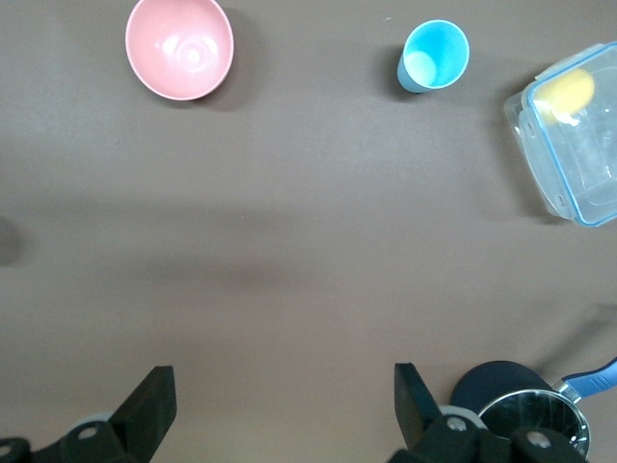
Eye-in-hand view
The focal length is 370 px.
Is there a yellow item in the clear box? Yes, there is.
Find the distance between pixel column 300, row 102 and the camera. (in cm) 52.5 cm
What's the depth to pixel column 62, row 34, in cm? 51.1 cm
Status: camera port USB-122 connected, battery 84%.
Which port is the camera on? The camera is on port USB-122.
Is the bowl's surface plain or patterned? The bowl's surface is plain, smooth and glossy, with no pattern.
Looking at this photo, what's the depth of the small pot at column 527, row 421, in cm? 52.3 cm
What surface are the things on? They are on a smooth, greyish-beige surface.
